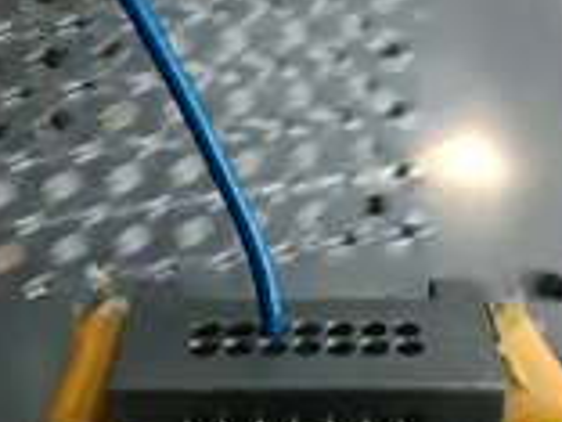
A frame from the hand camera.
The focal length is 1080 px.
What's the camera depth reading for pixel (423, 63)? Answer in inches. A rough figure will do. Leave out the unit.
14
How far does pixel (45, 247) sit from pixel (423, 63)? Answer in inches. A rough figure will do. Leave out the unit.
5
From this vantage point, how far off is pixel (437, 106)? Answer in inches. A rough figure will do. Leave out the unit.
14
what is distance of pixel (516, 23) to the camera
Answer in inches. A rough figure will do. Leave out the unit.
14
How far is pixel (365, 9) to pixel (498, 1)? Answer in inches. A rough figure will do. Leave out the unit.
2
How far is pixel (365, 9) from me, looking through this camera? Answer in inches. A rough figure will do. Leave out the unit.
14
